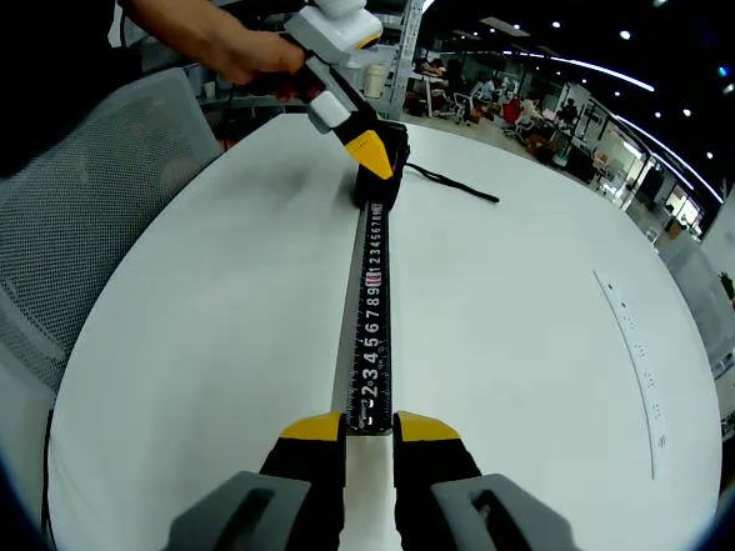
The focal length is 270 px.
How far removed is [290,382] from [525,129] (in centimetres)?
551.2

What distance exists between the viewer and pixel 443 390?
160 millimetres

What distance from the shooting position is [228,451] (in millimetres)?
114

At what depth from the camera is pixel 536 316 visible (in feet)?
0.701

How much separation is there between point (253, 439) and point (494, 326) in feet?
0.648

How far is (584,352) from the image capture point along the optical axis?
19.0 centimetres

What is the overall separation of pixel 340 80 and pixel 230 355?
28.0 cm

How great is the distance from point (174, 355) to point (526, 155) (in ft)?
15.604

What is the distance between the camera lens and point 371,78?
0.887 meters

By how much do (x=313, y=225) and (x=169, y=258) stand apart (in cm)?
15.1

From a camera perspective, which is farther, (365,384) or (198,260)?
(198,260)

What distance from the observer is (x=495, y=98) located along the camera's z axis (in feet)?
13.362

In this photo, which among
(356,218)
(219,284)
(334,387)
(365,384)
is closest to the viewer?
(365,384)

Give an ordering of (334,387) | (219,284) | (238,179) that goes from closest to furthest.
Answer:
(334,387), (219,284), (238,179)

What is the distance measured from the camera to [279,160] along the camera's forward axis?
1.155 feet

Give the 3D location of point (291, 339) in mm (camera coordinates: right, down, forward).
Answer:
(-52, 43, 172)

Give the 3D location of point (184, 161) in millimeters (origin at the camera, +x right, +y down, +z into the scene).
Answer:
(-275, -174, 301)

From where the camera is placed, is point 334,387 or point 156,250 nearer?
point 334,387

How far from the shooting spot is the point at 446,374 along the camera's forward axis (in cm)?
16.9

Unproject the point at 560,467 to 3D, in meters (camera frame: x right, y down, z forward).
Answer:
(0.146, 0.143, 0.117)

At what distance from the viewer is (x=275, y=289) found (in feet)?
0.652

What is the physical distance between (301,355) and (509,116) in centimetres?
571.4

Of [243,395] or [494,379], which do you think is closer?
[243,395]
